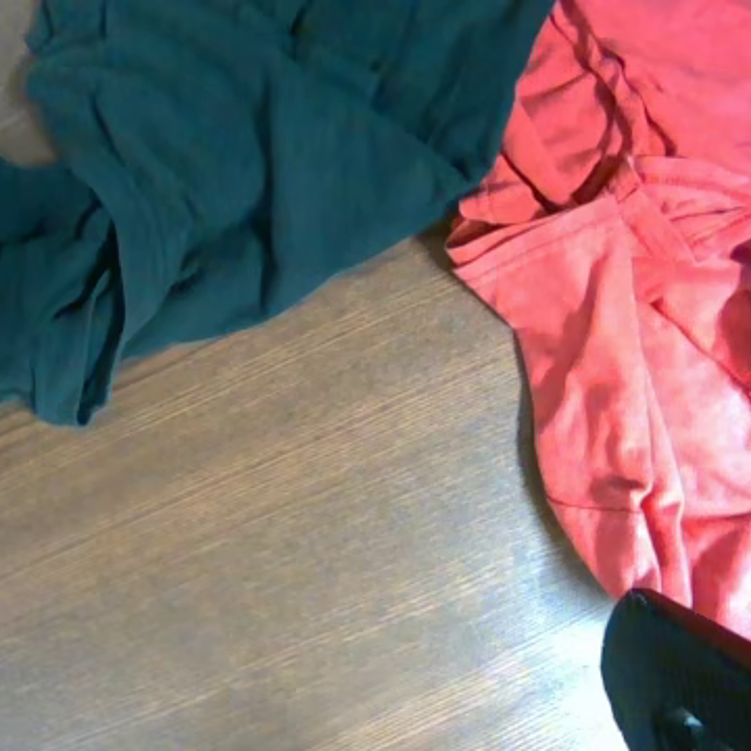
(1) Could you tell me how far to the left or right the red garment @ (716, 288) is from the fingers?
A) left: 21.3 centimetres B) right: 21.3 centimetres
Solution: B
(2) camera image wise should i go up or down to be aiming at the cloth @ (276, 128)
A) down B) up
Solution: B
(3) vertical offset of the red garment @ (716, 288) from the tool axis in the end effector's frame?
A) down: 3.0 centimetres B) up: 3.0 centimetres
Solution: A
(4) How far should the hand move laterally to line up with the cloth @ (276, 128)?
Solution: left: 1.0 centimetres
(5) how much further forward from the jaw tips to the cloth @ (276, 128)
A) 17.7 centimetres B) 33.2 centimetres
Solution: B
